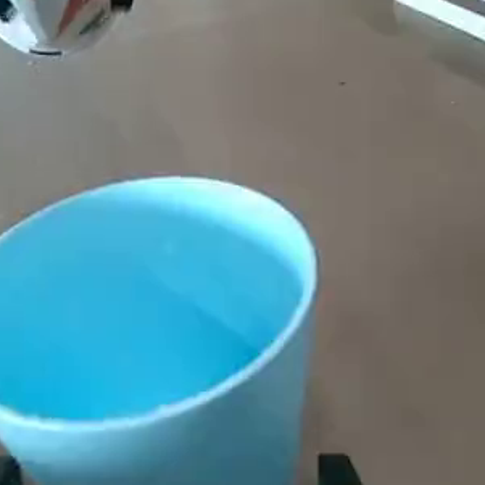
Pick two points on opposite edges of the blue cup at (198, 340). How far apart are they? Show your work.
Physical span ≈ 7.3 cm
Opposite edges: (35, 480), (311, 245)
Span in the image = √((311 - 35)² + (480 - 245)²) = 362 px
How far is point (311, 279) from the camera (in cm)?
12.6
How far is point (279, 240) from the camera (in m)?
0.14
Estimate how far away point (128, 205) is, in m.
0.15
